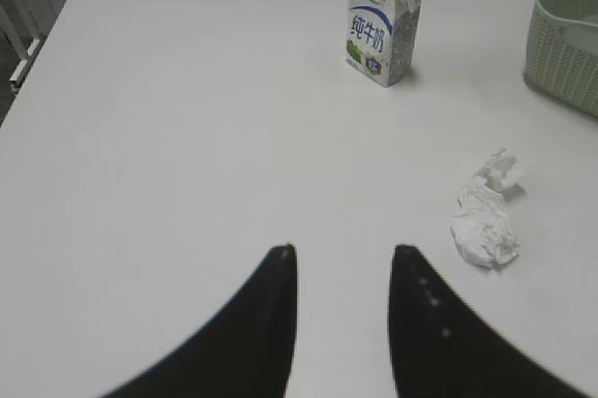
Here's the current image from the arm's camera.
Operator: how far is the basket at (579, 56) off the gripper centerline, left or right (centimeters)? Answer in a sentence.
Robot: Centering the tool tip on the basket at (579, 56) calls for a sideways translation of 21.2 centimeters right.
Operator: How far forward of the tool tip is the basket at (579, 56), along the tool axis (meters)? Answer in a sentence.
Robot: The forward offset of the basket at (579, 56) from the gripper's fingertips along the gripper's pointing direction is 0.352 meters.
